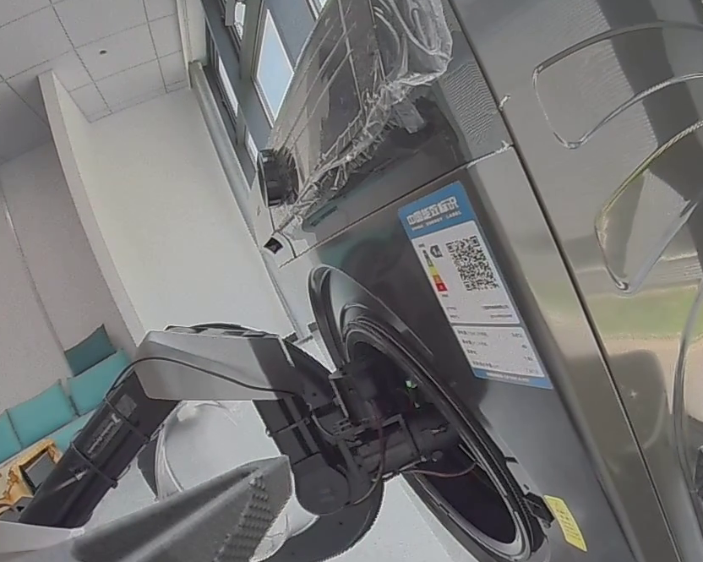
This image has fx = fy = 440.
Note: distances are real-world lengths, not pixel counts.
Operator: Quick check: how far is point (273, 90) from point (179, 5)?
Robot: approx. 1.38 metres
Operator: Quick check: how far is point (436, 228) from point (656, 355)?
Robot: approx. 0.15 metres
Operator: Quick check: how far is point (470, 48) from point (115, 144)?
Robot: approx. 5.02 metres
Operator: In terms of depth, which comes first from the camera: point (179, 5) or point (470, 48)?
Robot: point (470, 48)
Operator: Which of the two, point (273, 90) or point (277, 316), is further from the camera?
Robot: point (277, 316)
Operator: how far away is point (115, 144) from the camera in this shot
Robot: approx. 4.35 metres
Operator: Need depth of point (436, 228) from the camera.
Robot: approx. 0.22 metres
